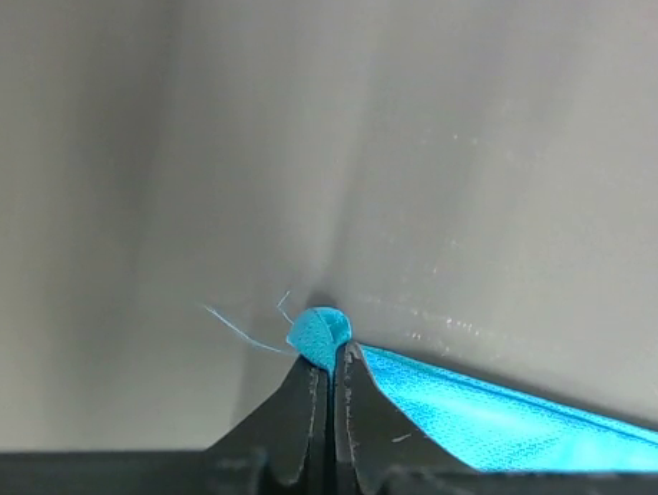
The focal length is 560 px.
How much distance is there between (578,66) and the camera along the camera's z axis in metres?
0.128

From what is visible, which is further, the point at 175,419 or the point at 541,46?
the point at 175,419

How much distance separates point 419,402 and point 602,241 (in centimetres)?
6.4

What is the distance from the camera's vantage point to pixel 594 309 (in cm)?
15.1

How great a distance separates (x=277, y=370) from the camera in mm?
148

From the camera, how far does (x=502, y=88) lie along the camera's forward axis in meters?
0.128

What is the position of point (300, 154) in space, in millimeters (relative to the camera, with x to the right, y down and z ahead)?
(-7, -21, 129)

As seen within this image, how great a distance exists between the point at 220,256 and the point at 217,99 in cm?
3.6

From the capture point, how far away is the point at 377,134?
12.9 cm

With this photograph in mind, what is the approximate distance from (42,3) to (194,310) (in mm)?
73

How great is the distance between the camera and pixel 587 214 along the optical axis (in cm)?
14.1

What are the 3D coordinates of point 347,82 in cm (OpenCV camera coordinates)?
(0.4, -3.6, 12.5)

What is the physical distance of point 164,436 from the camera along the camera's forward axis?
152 mm

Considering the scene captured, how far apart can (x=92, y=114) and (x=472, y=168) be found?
3.40 inches

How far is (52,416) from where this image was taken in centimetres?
14.7

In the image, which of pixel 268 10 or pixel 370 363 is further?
pixel 370 363

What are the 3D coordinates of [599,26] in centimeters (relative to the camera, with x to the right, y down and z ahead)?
(6.0, -4.9, 12.6)

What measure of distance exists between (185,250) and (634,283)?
0.118m

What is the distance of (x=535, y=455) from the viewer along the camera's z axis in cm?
15.7

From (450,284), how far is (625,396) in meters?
0.069
